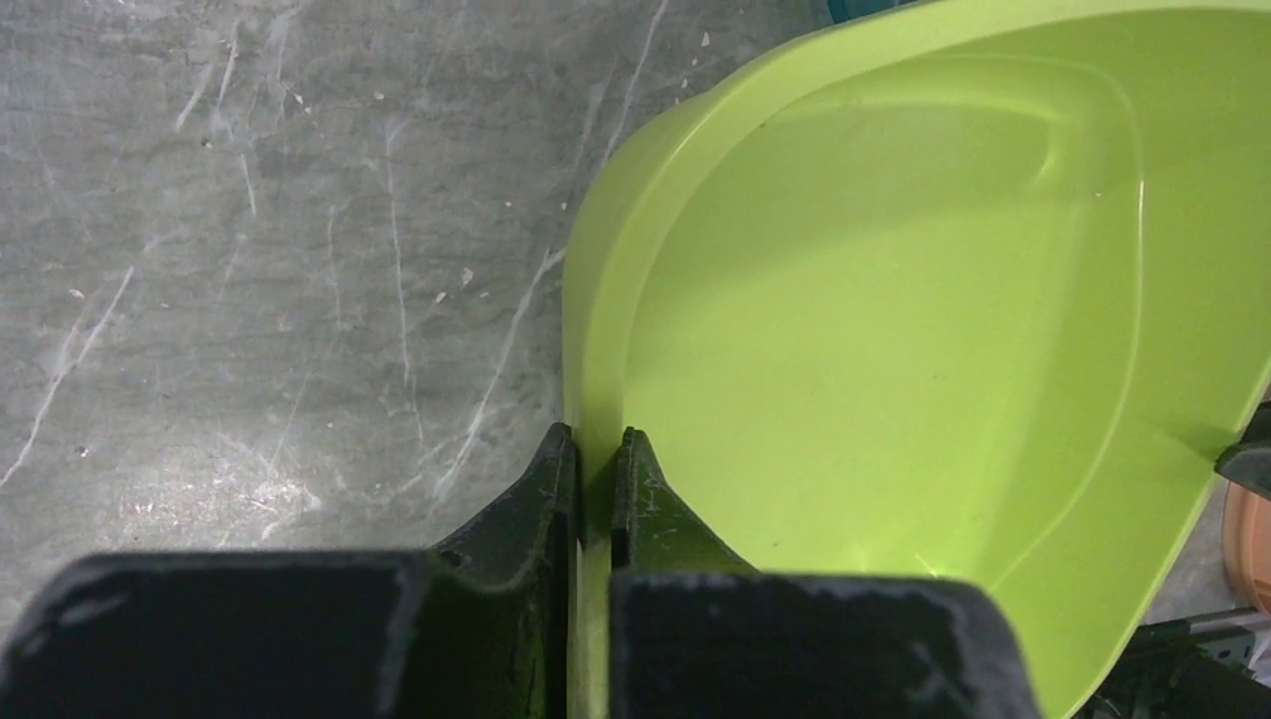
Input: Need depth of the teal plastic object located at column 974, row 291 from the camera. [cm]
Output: About 25.0 cm.
